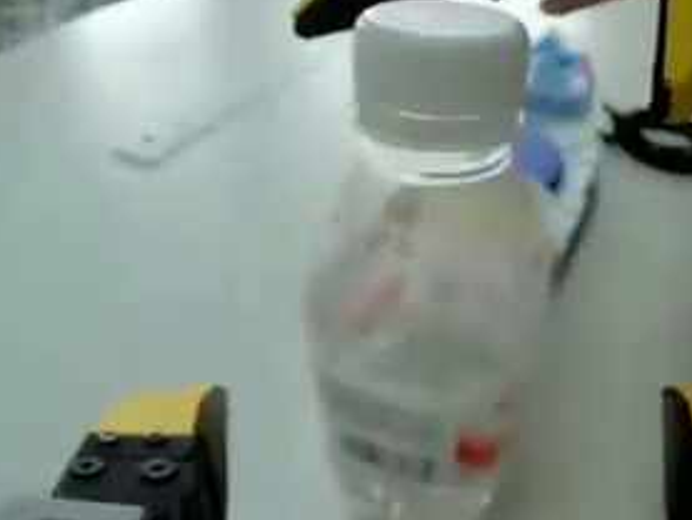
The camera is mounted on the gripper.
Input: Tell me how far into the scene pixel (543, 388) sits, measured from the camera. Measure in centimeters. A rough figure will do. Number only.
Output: 23
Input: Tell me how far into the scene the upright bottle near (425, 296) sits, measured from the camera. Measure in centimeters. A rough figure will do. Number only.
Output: 10
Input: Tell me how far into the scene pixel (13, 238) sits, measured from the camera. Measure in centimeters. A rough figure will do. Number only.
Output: 34
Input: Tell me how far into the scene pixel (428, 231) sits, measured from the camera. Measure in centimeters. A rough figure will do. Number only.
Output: 9
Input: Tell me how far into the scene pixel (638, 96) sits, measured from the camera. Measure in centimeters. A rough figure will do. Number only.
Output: 49
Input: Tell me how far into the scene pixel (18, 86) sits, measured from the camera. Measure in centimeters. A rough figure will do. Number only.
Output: 59
